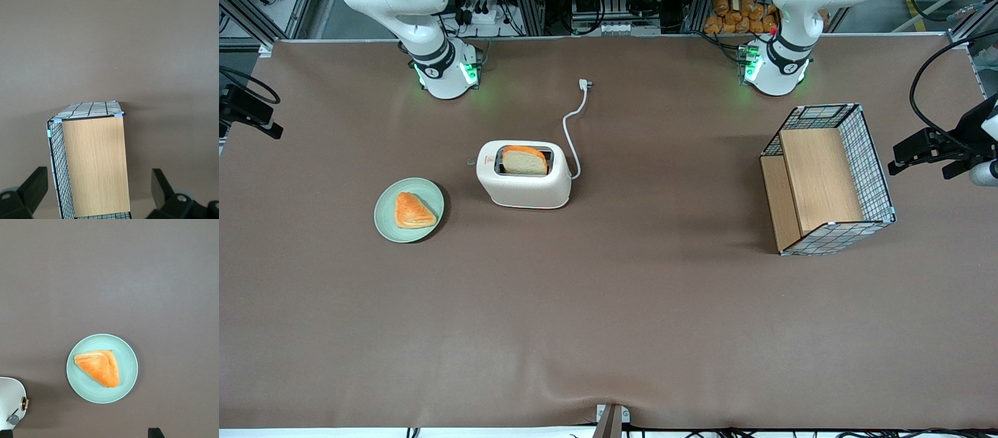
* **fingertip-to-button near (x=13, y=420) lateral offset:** Left: 19.0 cm.
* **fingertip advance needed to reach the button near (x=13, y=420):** 36.1 cm.
